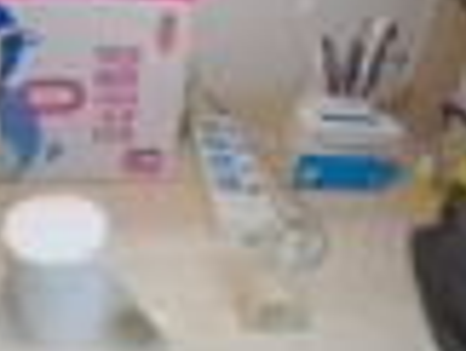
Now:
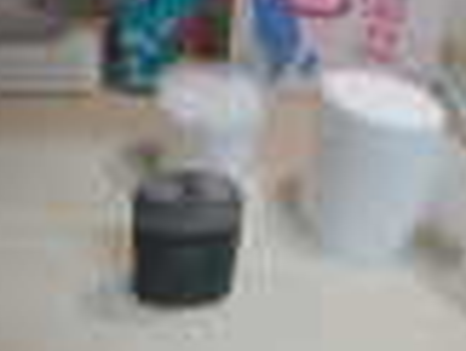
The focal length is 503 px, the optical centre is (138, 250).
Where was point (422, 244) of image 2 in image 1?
[124, 324]
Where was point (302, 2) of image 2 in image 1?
[39, 102]
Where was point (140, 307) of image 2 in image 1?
out of view
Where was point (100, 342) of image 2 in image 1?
out of view
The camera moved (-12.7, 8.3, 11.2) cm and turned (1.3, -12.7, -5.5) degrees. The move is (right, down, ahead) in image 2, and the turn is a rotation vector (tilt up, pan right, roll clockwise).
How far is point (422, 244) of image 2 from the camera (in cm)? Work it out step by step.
Match in image 1: (124, 324)
Lens distortion: too large to triangulate
Depth by eye ≈ 32.6 cm
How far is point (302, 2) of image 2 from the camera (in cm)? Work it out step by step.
Match in image 1: (39, 102)
Lens distortion: too large to triangulate
Depth by eye ≈ 40.8 cm
